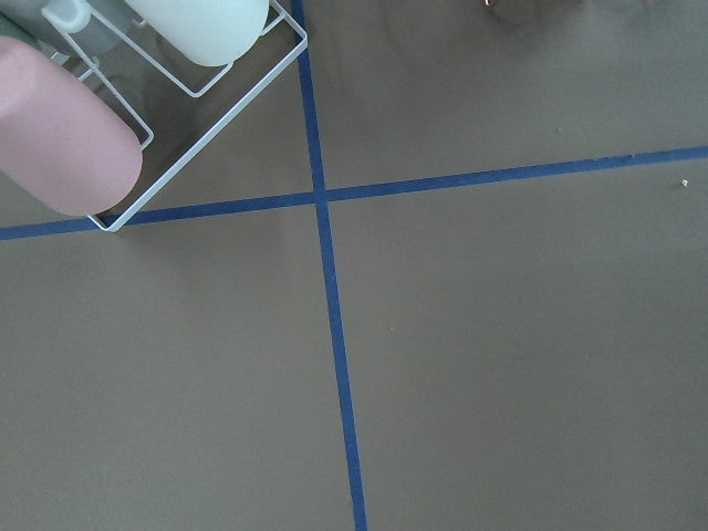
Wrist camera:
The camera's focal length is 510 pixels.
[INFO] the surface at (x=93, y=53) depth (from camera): 336 mm
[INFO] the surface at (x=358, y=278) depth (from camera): 423 mm
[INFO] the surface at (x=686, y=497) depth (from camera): 431 mm
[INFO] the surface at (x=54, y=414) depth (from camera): 410 mm
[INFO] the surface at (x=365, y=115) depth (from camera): 425 mm
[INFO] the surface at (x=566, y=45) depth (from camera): 433 mm
